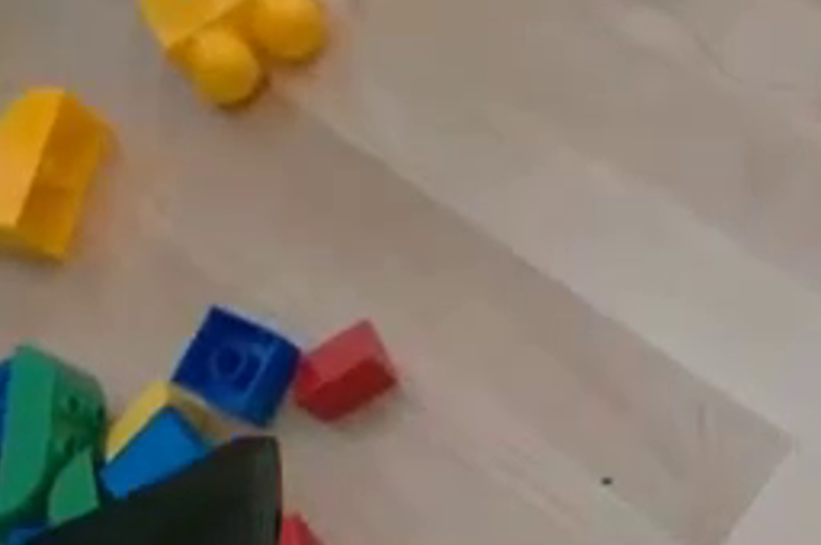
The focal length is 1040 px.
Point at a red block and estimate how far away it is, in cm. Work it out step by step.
Location: (341, 373)
Opposite edges: (296, 400), (383, 351)
Span in pixels = √((383 - 296)² + (400 - 351)²) = 100 px
Real span ≈ 3.5 cm
Distance from the camera = focal length · real span / span in pixels = 1040 · 3.5 / 100 = 36.4 cm
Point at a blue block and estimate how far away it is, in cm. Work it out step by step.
Location: (235, 370)
Opposite edges: (194, 344), (286, 390)
Span in pixels = √((286 - 194)² + (390 - 344)²) = 103 px
Real span ≈ 3.7 cm
Distance from the camera = focal length · real span / span in pixels = 1040 · 3.7 / 103 = 37.4 cm
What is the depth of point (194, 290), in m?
0.412
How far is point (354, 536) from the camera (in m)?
0.360
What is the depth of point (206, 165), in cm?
43.3
